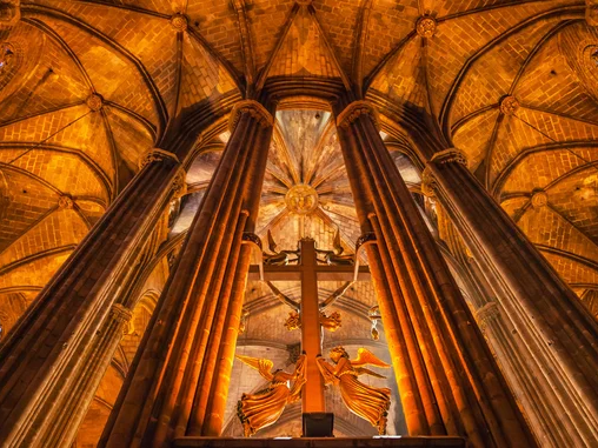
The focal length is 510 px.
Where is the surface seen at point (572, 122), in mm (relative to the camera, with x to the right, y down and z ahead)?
(6574, -2432, 12227)

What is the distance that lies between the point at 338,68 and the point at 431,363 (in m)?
8.46

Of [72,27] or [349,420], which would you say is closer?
[72,27]

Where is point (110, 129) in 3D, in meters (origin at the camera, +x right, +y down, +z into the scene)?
(-4.70, -2.34, 12.67)

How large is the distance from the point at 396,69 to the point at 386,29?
941 mm

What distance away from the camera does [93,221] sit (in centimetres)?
1359

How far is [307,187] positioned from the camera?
16.1m

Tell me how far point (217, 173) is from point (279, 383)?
4501 mm

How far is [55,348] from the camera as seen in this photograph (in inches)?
231

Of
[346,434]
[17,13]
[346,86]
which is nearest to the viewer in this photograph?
[17,13]

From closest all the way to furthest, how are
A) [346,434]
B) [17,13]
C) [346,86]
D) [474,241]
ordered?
1. [474,241]
2. [17,13]
3. [346,86]
4. [346,434]

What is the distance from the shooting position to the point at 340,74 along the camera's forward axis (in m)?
12.1

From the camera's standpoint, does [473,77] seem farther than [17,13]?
Yes

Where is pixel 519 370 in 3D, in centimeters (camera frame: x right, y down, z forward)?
(380, 253, 877)

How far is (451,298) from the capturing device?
6.01 metres

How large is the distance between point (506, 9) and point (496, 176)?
394 cm

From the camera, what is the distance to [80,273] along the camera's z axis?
277 inches

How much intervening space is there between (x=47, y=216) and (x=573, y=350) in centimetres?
1253

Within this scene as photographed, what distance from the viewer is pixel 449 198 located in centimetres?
909

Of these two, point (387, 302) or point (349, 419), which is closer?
point (387, 302)

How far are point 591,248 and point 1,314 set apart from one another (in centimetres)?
1549

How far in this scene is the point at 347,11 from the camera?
39.2 ft

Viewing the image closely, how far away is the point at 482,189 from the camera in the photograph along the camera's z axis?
8859mm
